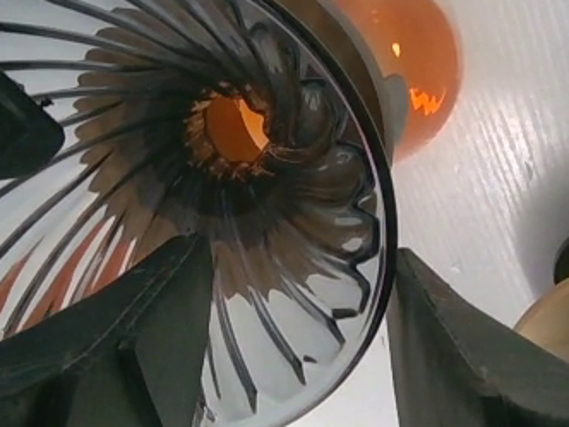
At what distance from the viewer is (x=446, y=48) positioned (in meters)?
0.293

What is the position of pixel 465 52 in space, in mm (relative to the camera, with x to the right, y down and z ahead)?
(81, -72, 294)

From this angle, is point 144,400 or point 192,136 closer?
point 144,400

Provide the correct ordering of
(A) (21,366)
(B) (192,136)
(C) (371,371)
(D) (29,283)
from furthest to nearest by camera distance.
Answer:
1. (C) (371,371)
2. (B) (192,136)
3. (D) (29,283)
4. (A) (21,366)

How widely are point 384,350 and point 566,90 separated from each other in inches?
6.58

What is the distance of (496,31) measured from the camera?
286mm

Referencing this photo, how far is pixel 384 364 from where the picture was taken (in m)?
0.369

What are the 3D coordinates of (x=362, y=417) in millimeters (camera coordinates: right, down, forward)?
(45, 116, 387)

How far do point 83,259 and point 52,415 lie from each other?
114 millimetres

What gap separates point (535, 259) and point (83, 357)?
0.897 feet

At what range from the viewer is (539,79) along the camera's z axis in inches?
11.30

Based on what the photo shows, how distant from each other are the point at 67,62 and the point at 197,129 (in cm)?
4.5

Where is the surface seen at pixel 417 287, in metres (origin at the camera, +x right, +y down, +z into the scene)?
(0.022, 0.012, 0.112)

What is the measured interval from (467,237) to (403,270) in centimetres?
21.1

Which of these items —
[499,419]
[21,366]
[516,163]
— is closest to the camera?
[499,419]

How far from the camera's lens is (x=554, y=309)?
225 mm

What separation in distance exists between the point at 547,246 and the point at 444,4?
12.3cm

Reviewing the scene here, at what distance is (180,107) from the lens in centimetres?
18.7

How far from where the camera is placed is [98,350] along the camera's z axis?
8.7cm

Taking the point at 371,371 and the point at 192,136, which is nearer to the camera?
the point at 192,136

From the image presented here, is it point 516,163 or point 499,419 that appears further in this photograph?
point 516,163

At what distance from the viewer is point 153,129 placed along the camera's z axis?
0.189m

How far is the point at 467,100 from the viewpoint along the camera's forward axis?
302mm
